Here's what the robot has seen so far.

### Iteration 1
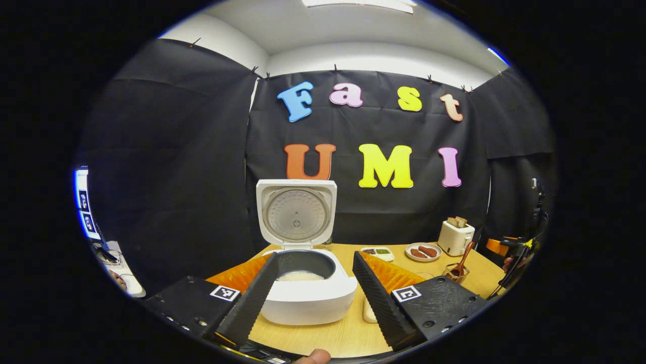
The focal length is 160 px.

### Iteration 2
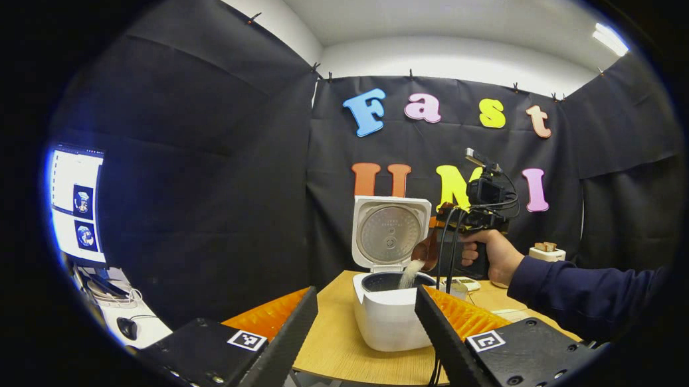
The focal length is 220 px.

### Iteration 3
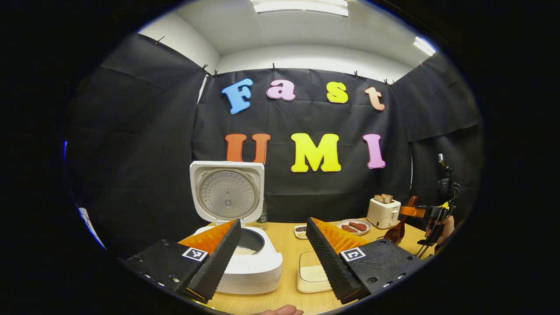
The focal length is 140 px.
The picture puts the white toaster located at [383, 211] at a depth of 47.9 cm.
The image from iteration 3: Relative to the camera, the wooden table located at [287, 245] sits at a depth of 48.1 cm.
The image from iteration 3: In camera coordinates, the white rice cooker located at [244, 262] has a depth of 18.6 cm.
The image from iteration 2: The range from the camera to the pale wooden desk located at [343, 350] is 33.6 cm.
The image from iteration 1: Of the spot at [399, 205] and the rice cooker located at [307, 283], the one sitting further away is the spot at [399, 205].
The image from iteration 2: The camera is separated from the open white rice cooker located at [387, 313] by 29.6 cm.
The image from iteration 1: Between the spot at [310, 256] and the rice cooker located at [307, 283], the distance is 20.3 cm.
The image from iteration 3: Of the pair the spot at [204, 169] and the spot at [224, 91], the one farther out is the spot at [224, 91].
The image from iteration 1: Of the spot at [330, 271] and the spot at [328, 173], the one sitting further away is the spot at [328, 173].
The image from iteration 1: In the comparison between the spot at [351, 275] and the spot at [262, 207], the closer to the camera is the spot at [262, 207].
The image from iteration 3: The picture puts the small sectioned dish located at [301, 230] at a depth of 60.7 cm.
